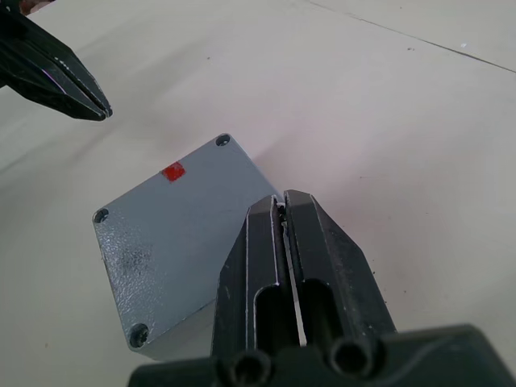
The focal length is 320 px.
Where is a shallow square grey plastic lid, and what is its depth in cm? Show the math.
Position in the image: (167, 234)
Endpoints: (116, 304), (241, 148)
Size in pixels = sqrt((241 - 116)**2 + (304 - 148)**2) = 200 px
Actual size ~ 7.6 cm
Distance = focal length * actual size / size in pixels = 320 * 7.6 / 200 = 12.2 cm
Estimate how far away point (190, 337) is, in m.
0.105
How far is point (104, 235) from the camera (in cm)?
12.3
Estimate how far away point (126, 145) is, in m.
0.225
